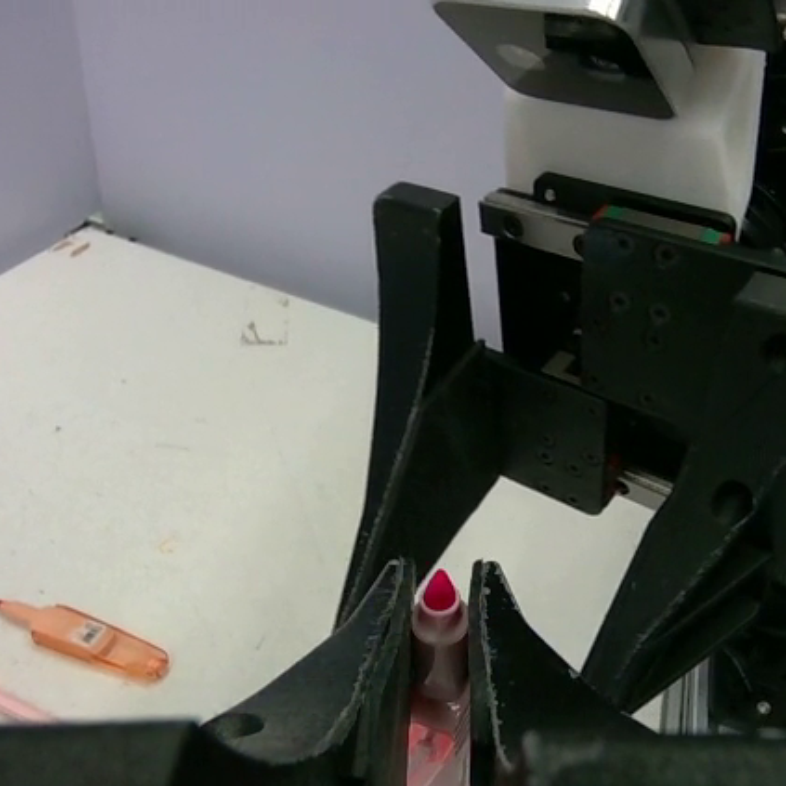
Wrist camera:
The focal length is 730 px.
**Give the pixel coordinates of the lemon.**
Not visible.

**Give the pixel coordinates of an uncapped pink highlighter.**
x=439, y=647

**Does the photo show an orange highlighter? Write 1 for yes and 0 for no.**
1

